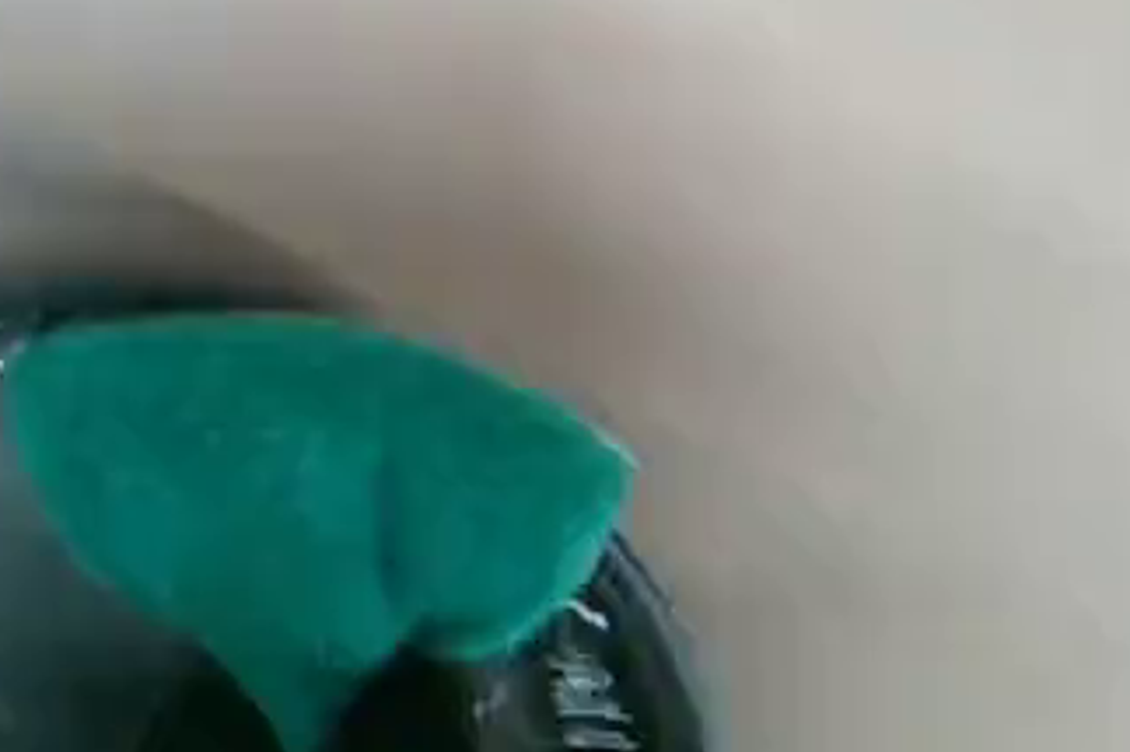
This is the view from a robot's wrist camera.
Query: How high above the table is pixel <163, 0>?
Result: approx. 0.0 inches
